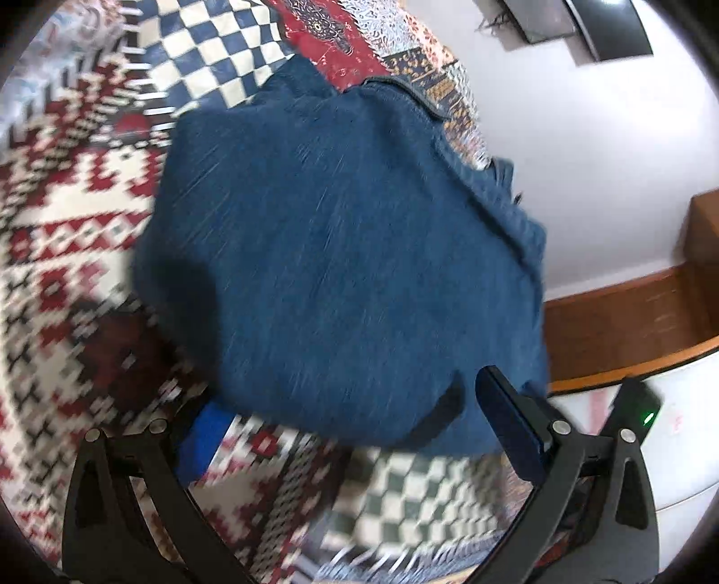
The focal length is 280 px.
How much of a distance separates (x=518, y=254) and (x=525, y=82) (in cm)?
130.3

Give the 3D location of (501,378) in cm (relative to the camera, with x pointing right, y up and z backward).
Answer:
(5.5, -3.4, -9.3)

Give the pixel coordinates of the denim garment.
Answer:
[342,252]

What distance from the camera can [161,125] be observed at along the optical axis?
8.7 centimetres

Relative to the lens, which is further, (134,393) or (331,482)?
(331,482)

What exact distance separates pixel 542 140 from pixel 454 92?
112.6 cm

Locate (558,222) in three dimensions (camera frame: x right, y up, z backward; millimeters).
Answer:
(1313, 440, -1440)

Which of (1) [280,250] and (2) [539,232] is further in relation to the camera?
(2) [539,232]

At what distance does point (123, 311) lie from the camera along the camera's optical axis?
75 mm

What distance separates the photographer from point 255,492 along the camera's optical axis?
90 mm

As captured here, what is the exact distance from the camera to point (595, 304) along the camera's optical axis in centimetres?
161.6

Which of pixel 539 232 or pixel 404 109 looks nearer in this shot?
pixel 404 109

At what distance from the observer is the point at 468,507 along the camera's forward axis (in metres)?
0.149

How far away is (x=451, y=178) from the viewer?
17.8cm

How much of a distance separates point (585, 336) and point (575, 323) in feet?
0.470

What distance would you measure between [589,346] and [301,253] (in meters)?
2.297

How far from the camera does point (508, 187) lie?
0.242 meters

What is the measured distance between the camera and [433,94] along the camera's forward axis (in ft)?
1.120
